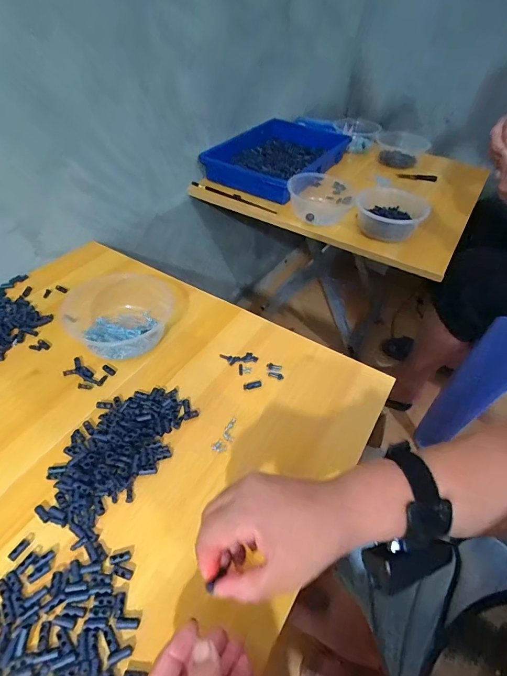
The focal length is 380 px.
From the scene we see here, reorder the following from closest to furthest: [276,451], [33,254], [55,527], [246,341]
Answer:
[55,527], [276,451], [246,341], [33,254]

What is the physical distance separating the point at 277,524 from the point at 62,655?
0.203m

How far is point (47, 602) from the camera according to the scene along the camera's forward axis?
0.311 metres

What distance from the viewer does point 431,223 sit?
710mm

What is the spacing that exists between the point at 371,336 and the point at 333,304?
5.85 inches

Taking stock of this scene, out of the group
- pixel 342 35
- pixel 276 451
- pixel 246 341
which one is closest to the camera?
pixel 276 451

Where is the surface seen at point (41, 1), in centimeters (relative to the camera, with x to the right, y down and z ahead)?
(-25.2, -40.0, 44.9)

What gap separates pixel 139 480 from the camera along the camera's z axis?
387mm

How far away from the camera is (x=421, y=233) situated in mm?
711

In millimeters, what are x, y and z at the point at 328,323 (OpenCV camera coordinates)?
(236, -47, 1184)

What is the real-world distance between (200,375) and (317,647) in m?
0.551

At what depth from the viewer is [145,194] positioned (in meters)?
0.730

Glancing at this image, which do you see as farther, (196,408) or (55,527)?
(196,408)

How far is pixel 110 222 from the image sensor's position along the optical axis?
2.251 ft

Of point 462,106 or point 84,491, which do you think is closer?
point 84,491

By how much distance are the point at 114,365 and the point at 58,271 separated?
8.60 inches

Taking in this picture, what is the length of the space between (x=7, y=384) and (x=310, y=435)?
369mm

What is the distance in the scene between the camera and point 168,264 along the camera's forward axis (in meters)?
0.860

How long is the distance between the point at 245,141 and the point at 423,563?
0.818 meters

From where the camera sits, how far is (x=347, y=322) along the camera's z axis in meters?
1.147

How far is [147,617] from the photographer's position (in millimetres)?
313

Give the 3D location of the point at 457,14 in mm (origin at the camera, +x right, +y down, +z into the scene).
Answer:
(319, -505, 589)

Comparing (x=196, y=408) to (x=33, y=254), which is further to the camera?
(x=33, y=254)
